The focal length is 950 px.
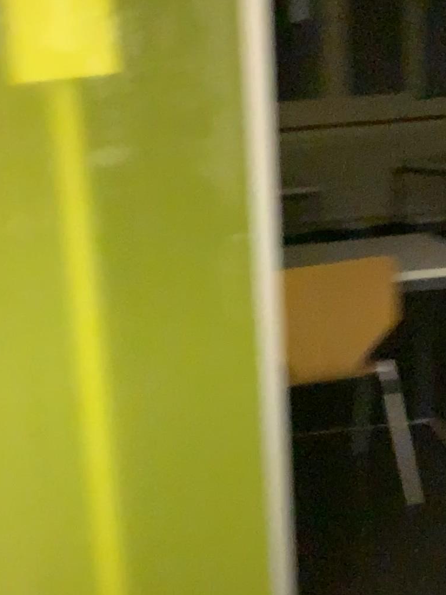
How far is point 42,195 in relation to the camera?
5.96 feet

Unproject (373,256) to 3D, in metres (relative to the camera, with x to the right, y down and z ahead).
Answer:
(0.44, -0.12, 2.76)

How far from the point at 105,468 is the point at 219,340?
36cm

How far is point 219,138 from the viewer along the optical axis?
5.96ft

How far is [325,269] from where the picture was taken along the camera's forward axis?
274 centimetres

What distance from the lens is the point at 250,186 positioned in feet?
6.03

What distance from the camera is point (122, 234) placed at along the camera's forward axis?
185 cm

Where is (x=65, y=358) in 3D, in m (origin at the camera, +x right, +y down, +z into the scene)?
(-0.32, 0.12, 1.89)

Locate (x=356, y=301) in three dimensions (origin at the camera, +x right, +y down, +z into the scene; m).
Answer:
(0.39, 0.01, 2.75)

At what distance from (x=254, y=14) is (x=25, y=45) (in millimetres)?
428

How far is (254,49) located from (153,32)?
0.19 m

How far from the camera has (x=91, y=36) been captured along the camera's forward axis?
1.76m

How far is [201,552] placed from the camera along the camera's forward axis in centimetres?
203

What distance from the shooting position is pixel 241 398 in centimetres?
194

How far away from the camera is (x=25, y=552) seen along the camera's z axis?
77.5 inches
